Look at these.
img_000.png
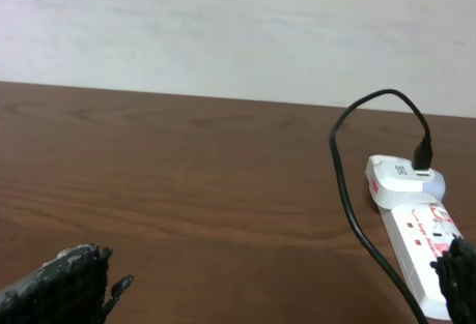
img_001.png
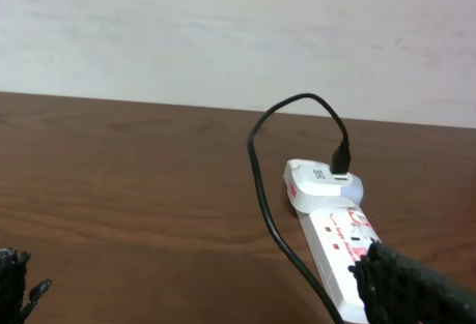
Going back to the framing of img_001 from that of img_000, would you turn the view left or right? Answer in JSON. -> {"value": "right"}
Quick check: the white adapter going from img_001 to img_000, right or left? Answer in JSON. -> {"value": "right"}
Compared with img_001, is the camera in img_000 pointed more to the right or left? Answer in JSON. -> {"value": "left"}
